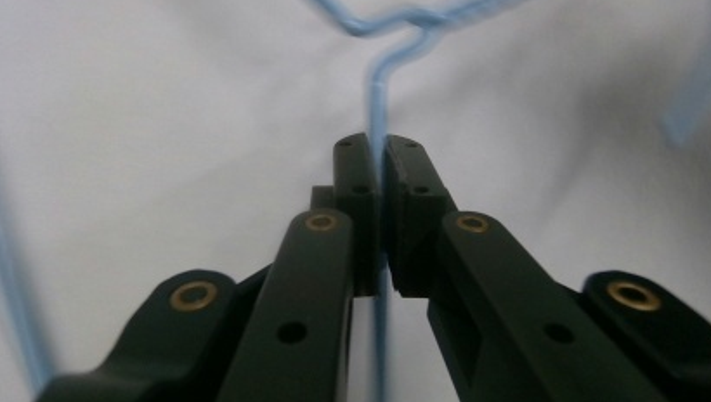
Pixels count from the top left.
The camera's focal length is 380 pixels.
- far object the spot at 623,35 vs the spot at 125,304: The spot at 623,35
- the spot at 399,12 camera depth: 14.3 cm
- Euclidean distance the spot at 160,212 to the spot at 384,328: 7.2 cm
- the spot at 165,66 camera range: 11.1 cm
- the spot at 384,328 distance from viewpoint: 11.4 cm
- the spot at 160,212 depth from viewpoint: 10.2 cm
